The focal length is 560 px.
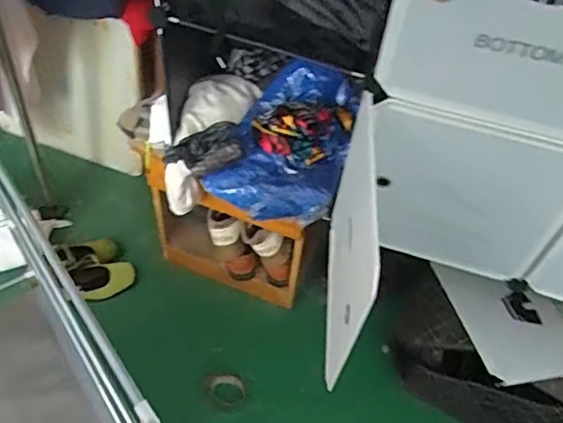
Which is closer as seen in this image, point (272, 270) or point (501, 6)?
point (501, 6)

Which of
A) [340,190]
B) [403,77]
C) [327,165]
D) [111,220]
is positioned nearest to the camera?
[403,77]

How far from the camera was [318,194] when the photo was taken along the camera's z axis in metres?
1.072

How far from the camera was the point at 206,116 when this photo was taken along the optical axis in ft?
3.716

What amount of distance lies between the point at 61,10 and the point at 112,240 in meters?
0.674

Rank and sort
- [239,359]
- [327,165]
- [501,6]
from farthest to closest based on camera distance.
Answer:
[239,359] → [327,165] → [501,6]

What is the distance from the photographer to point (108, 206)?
1.812 meters

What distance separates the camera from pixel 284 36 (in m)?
0.872

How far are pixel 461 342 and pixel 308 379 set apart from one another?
16.03 inches

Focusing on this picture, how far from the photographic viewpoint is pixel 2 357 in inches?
41.35

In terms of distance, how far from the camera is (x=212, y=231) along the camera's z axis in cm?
143.9

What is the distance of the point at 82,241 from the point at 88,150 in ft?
1.319

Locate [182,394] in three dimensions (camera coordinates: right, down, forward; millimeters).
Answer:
(-254, 469, 1441)

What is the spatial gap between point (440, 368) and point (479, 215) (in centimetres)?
47.1

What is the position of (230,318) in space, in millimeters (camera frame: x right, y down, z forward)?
(-140, 298, 1557)

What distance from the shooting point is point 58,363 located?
3.451 ft

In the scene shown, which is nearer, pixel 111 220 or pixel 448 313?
pixel 448 313

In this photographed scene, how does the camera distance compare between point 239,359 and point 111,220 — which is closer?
point 239,359

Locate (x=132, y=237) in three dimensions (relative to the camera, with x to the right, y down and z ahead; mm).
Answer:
(-470, 83, 1769)

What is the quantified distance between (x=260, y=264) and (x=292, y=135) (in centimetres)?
49.4

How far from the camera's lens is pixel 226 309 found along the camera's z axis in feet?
5.168

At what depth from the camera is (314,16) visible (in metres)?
0.852

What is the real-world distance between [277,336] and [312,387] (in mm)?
166
